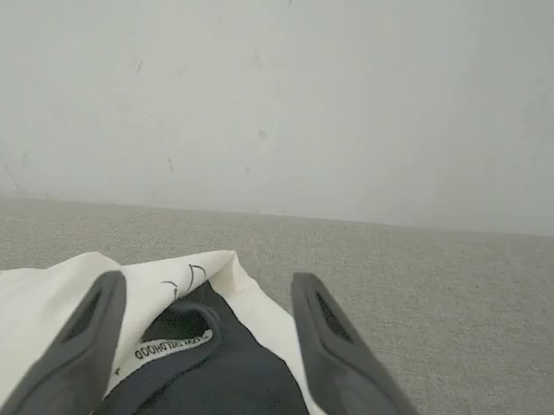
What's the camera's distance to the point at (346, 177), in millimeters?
568 mm.

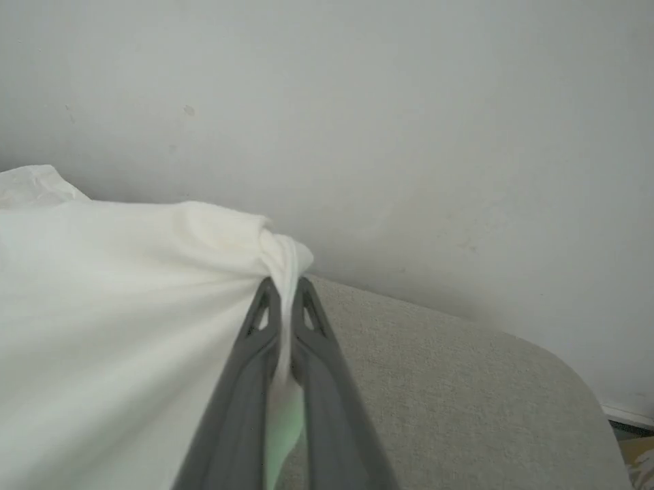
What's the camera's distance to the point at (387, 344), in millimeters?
293 mm.

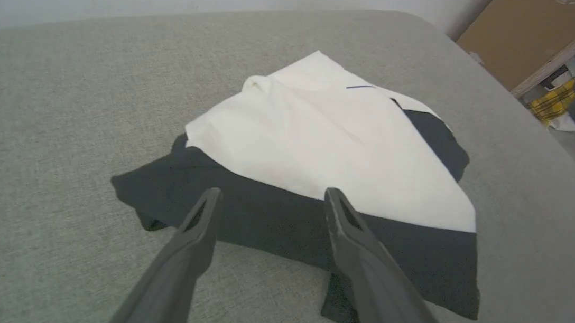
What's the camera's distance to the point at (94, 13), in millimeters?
378 mm.

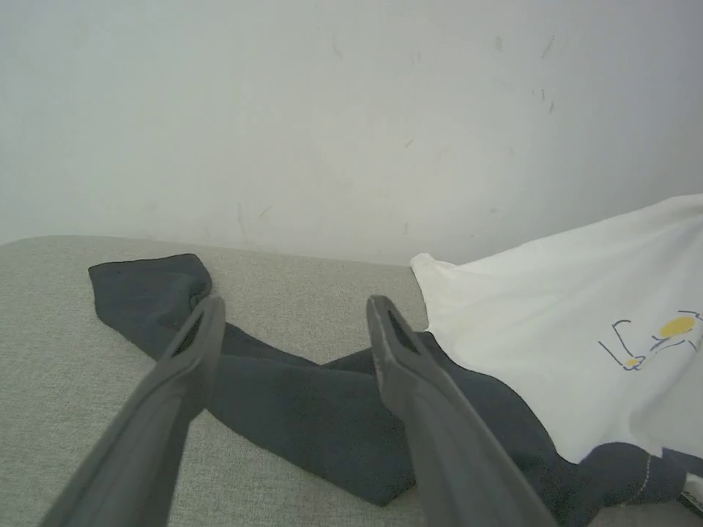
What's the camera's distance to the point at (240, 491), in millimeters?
185 mm.

